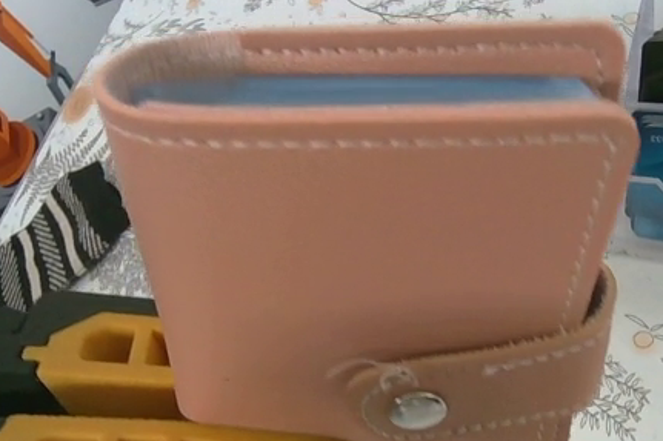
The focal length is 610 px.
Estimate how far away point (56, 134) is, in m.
0.547
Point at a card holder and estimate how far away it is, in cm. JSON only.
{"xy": [377, 246], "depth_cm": 8.6}
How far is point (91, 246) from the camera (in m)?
0.452
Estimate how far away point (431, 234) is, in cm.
8.5
